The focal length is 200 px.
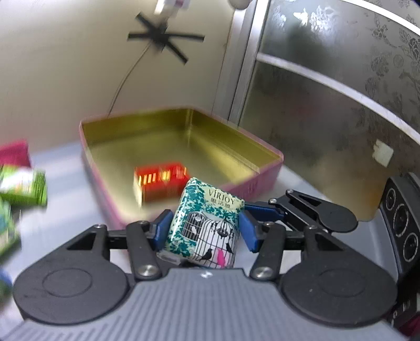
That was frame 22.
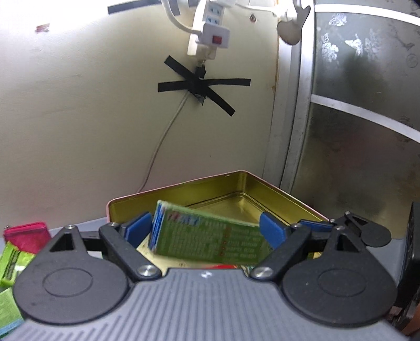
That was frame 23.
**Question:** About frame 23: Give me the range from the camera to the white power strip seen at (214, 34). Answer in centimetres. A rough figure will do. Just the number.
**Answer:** 28

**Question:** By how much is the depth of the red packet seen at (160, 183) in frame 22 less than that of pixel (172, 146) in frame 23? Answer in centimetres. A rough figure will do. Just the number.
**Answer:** 11

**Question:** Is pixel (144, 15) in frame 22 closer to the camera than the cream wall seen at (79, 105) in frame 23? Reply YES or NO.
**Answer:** NO

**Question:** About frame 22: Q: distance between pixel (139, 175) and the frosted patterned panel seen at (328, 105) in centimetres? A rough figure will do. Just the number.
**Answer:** 51

